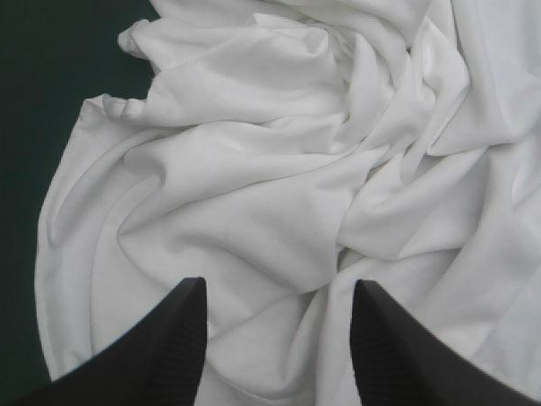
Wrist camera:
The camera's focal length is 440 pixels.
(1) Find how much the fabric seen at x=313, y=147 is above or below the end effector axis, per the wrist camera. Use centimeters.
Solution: up 1.5 cm
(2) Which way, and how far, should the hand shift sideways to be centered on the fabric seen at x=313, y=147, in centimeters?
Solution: right 1.9 cm
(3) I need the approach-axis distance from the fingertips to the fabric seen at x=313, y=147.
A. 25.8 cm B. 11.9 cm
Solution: B
